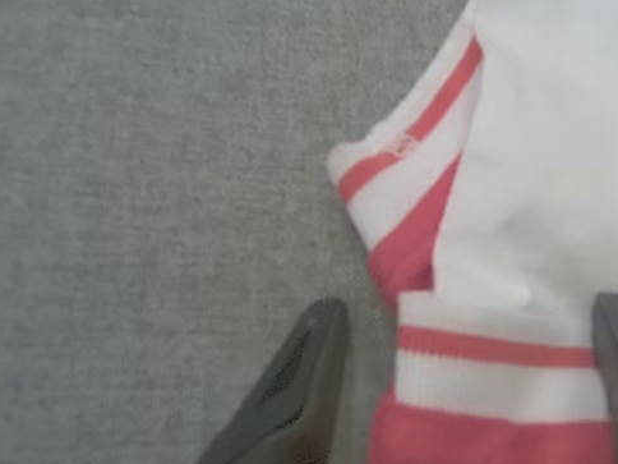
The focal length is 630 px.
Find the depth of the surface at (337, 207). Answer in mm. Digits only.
108
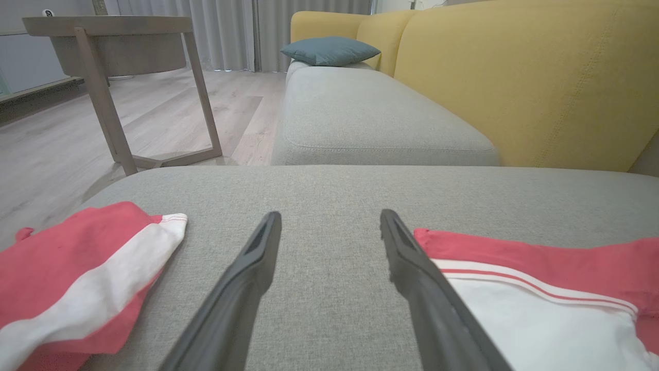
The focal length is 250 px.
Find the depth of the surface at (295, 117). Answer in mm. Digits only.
668
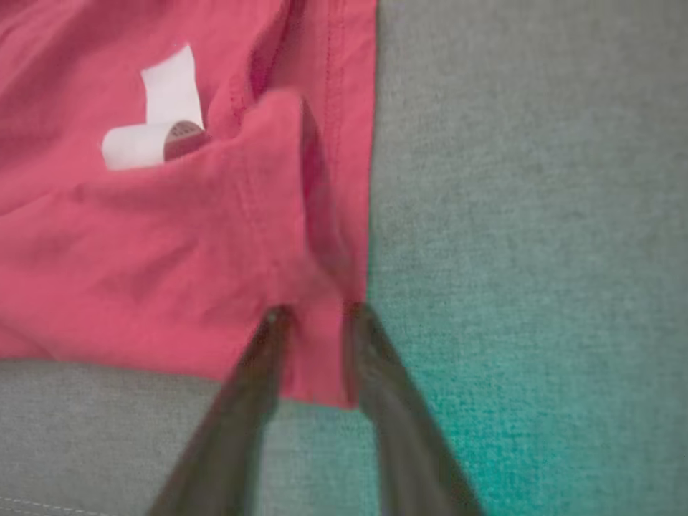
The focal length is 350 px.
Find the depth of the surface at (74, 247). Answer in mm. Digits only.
119
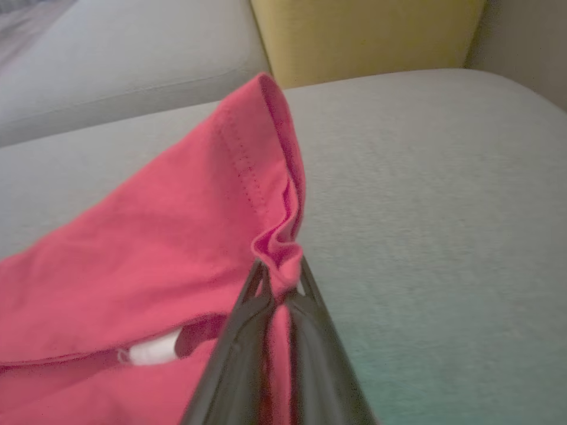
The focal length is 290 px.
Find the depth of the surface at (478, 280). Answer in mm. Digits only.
174
